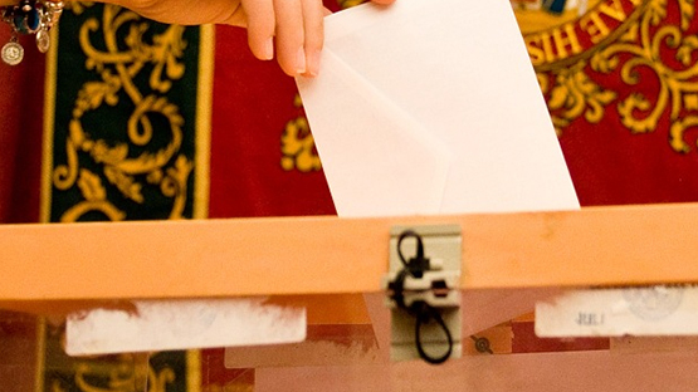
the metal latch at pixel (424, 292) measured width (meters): 0.030
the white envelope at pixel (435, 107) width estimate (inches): 5.0
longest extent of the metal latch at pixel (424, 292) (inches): 2.2
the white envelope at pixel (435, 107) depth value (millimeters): 873
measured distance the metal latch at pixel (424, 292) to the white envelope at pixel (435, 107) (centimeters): 15.0
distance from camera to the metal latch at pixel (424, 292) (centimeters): 74.2
